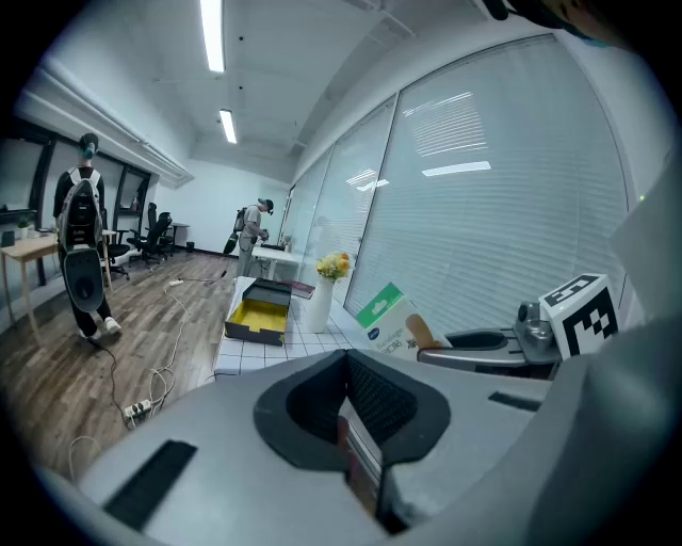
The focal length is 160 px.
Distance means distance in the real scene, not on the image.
**Please compute the straight-line distance between the spot at pixel [475, 340] and the spot at pixel [278, 343].**
0.52 m.

**How far does the camera sit from the spot at pixel [475, 340]?**
0.15 m.

**From where this photo was taken, how far away is the spot at pixel [249, 161]?**
3.63 m.

**Figure out whether the spot at pixel [278, 343] or the spot at pixel [303, 153] is nearer the camera.**
The spot at pixel [278, 343].

**Compare the spot at pixel [346, 176] with the spot at pixel [358, 197]: which one is closer to the camera?**
The spot at pixel [358, 197].

**What's the distance to the spot at pixel [293, 221] from the camera position?**
2.95 m.

